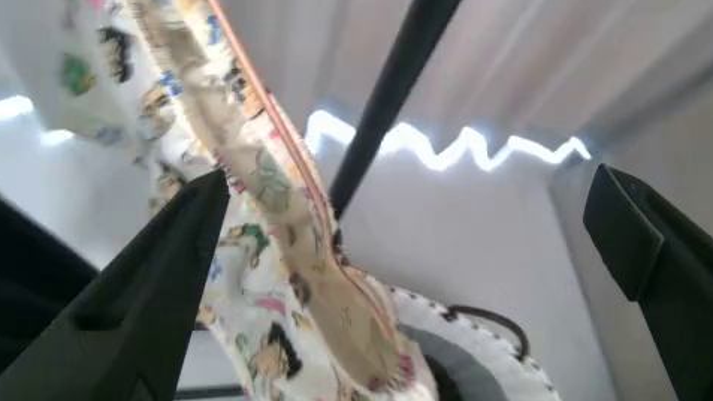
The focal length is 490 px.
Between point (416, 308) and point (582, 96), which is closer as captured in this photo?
point (416, 308)

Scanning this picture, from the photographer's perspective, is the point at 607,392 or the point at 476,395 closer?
the point at 476,395

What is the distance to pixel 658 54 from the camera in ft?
3.943

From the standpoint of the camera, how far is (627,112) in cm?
136.8

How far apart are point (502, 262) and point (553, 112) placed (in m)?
0.483

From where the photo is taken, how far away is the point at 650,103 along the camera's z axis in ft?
4.277

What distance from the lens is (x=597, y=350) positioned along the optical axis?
4.663ft

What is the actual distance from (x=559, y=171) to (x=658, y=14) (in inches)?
24.72

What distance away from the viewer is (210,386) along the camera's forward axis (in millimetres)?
1108

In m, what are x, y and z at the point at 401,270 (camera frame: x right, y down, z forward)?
(0.127, 0.194, 1.359)

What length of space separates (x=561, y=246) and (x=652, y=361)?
414mm

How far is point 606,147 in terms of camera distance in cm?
141.8

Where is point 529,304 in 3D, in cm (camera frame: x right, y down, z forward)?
(51.5, 30.8, 142.2)

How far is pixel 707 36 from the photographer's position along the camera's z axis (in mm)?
1115

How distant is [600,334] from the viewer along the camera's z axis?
55.39 inches

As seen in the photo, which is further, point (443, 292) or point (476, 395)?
point (443, 292)

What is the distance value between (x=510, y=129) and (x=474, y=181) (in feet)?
0.685

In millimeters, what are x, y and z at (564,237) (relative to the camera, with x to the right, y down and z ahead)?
(670, 118, 1540)

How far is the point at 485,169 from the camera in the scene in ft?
5.079

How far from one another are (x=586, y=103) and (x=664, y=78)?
0.707 ft

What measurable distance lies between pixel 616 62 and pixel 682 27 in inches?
6.35
